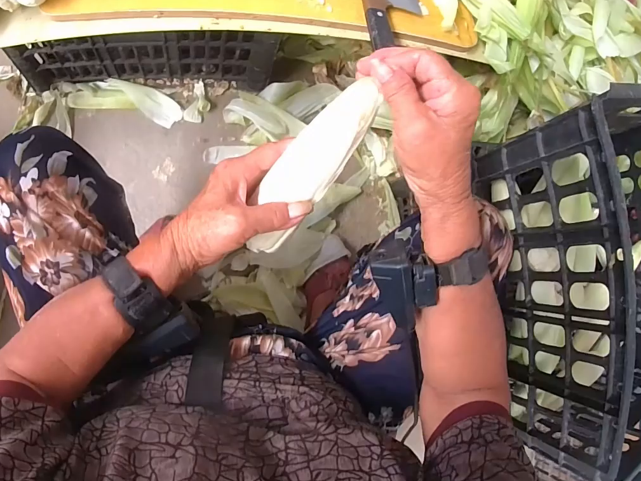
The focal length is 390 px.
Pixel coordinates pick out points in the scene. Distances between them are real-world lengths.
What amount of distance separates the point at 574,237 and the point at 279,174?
0.32 meters

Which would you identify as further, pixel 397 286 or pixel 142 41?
pixel 142 41

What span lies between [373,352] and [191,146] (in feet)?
1.61

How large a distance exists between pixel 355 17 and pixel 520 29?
242 millimetres

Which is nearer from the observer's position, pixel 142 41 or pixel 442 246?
pixel 442 246

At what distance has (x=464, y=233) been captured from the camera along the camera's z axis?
277 millimetres

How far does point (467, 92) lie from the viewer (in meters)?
0.24

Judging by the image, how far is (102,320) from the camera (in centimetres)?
25.7

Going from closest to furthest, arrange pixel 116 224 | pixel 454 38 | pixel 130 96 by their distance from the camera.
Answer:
1. pixel 116 224
2. pixel 454 38
3. pixel 130 96

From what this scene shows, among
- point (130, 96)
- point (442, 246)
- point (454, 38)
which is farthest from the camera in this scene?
point (130, 96)

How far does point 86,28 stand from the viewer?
0.34m

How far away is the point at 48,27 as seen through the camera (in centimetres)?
32.5

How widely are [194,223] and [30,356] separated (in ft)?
0.55

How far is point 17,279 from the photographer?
25.0cm

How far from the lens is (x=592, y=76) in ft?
1.72

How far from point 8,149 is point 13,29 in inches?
9.37

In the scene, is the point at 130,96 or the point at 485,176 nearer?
the point at 485,176

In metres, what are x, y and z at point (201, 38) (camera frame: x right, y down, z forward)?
(-0.178, -0.314, 0.527)

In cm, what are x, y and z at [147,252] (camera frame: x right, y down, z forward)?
(-12.9, 1.1, 27.5)

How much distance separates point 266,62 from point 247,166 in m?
0.38

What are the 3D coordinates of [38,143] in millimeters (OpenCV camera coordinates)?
(-220, -74, 242)

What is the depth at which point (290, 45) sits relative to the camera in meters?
0.69

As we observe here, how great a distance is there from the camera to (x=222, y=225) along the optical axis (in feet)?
0.91
